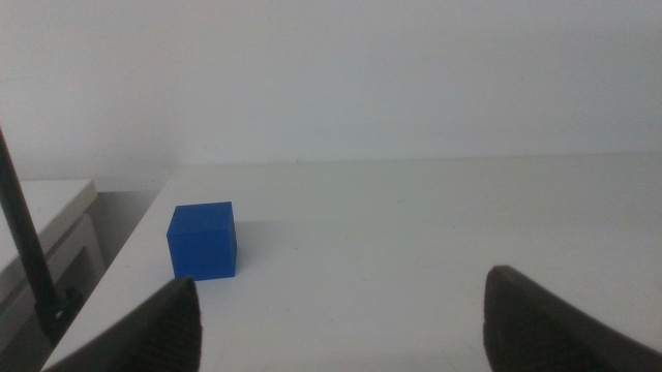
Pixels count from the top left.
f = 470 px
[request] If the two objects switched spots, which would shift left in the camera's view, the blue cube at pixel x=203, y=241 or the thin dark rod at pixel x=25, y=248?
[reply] The blue cube.
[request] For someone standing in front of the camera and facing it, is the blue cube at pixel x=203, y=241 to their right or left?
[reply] Right.
